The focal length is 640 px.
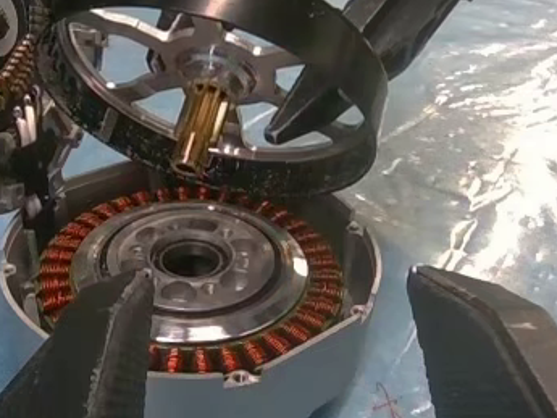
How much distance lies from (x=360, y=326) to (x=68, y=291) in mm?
68

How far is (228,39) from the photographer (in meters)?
0.143

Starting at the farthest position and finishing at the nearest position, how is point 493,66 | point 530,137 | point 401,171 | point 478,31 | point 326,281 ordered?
point 478,31 > point 493,66 > point 530,137 > point 401,171 > point 326,281

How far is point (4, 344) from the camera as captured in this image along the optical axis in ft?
0.539

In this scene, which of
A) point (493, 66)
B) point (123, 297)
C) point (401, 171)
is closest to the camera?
point (123, 297)

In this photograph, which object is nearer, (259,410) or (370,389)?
(259,410)

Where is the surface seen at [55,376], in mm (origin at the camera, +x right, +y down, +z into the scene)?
(-25, 19, 69)

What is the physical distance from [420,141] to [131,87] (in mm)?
169

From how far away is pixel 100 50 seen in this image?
17.9cm

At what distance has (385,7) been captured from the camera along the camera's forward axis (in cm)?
14.9

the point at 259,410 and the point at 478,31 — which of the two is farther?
the point at 478,31

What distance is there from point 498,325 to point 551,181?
0.216 metres

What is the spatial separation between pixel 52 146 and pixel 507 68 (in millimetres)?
307

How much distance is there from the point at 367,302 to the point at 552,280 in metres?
0.095

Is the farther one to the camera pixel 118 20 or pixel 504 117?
pixel 504 117

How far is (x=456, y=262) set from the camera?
220 millimetres

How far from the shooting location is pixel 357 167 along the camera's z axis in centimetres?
16.5

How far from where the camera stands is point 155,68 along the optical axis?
6.03 inches

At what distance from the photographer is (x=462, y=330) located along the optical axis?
87mm

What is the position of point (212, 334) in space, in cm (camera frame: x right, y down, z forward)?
(-1.4, 2.7, 13.6)

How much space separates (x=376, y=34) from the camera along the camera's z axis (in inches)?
5.84

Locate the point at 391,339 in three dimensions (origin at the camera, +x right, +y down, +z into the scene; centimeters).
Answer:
(3.2, 3.8, 18.4)
